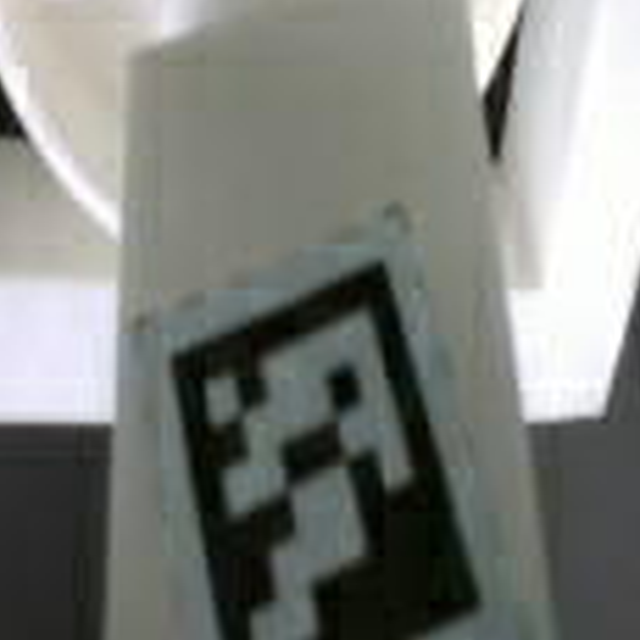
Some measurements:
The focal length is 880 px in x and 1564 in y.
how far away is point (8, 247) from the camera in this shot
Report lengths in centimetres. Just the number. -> 17.0
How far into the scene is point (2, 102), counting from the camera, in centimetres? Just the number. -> 18.4
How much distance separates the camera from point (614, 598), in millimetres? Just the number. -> 266
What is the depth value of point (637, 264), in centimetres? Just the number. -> 18.4
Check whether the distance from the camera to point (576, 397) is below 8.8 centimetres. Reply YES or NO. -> NO
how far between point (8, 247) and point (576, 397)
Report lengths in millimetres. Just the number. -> 121
